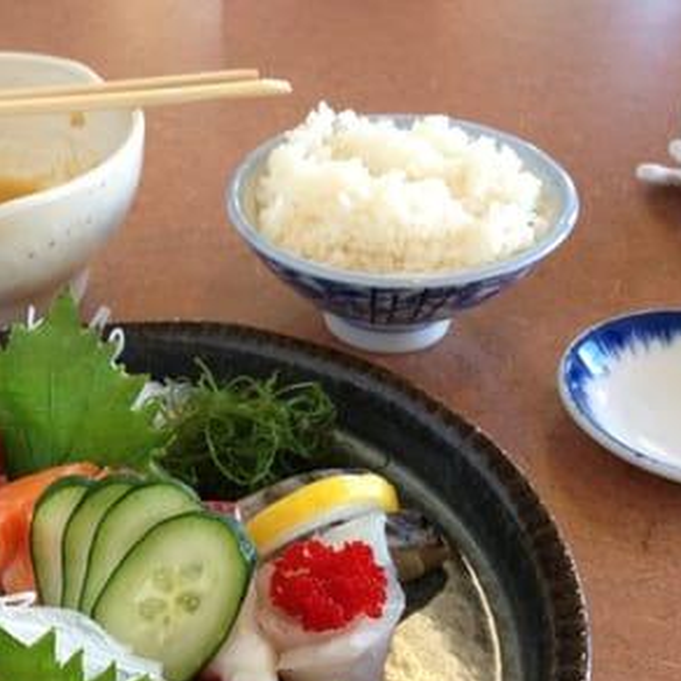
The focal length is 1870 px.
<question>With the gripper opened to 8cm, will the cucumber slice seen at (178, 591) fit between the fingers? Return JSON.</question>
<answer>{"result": true}</answer>
